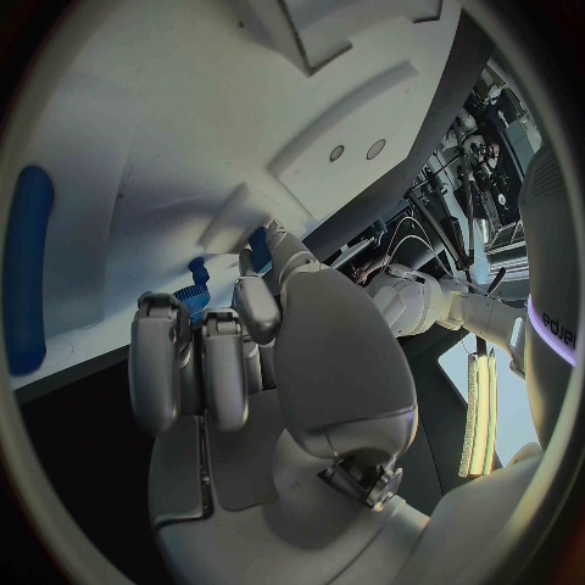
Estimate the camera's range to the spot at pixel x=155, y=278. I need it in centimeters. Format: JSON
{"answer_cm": 10.0}

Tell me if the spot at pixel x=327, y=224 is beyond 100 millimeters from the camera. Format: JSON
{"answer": true}

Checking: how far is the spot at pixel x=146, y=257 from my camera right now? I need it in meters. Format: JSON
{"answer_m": 0.079}

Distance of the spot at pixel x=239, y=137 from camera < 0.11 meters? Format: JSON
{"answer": true}

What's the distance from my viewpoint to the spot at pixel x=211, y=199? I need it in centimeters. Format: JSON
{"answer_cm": 8.2}

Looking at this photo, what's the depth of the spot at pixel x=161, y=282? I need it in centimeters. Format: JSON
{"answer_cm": 11.0}

